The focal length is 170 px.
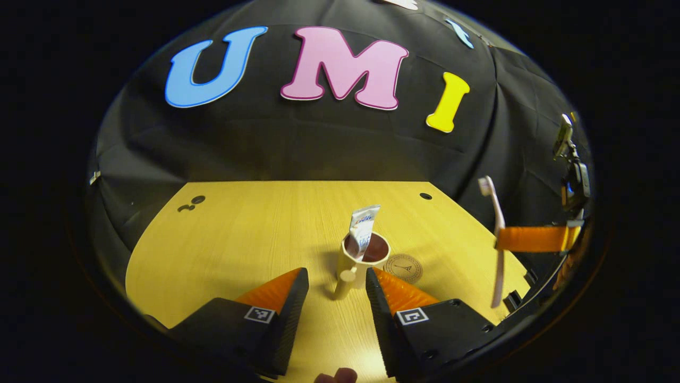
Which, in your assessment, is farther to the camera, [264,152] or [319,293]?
[264,152]

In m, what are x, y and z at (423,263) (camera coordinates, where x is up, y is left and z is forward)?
(-0.178, -0.196, 0.335)

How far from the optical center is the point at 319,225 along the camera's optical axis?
0.424 meters

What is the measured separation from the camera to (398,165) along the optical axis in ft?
2.045

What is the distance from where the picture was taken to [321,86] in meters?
0.380

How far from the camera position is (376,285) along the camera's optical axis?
106 mm

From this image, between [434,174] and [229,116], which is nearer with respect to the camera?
[229,116]

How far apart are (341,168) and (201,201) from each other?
0.509 m

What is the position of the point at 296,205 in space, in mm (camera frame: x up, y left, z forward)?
(-32, 125, 486)

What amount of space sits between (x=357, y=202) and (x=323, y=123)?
29.8cm

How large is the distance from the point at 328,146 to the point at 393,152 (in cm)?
23.6

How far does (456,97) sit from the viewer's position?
1.430 ft

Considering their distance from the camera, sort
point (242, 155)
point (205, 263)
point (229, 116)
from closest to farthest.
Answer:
point (205, 263) → point (229, 116) → point (242, 155)

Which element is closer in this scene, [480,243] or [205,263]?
[205,263]

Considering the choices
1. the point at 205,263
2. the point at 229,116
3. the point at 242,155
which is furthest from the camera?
the point at 242,155

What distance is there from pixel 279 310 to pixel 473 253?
0.510m

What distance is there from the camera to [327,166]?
1.915 feet

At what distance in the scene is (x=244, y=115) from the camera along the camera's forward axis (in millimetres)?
384

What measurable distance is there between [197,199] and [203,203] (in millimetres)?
46

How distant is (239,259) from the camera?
28.8 centimetres

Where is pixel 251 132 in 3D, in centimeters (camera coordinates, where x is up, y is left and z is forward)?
(21.5, 26.4, 43.0)

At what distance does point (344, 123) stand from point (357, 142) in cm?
8.8

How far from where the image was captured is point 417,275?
0.995 ft
